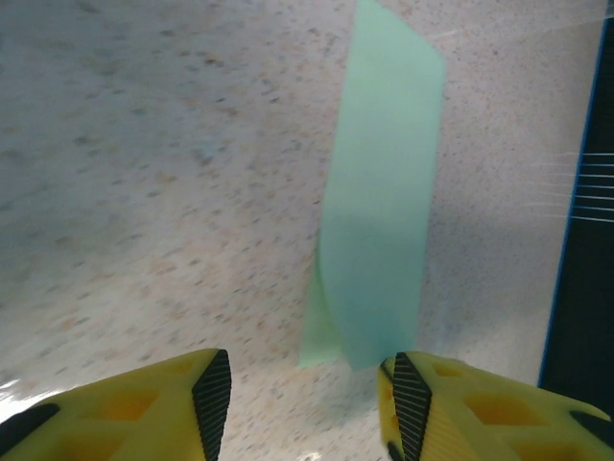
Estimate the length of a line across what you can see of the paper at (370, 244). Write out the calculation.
True size ≈ 20.5 cm
Opposite edges: (355, 368), (399, 18)
Size in pixels = √((399 − 355)² + (368 − 18)²) = 353 px
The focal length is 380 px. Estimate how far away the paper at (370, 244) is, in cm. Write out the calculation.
Distance = focal length × true size / size in pixels = 380 × 20.5 / 353 = 22.1 cm
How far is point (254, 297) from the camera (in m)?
0.164
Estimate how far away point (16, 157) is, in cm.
9.9
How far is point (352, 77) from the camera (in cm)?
18.8
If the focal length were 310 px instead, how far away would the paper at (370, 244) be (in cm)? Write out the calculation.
Distance = focal length × true size / size in pixels = 310 × 20.5 / 353 = 18.0 cm
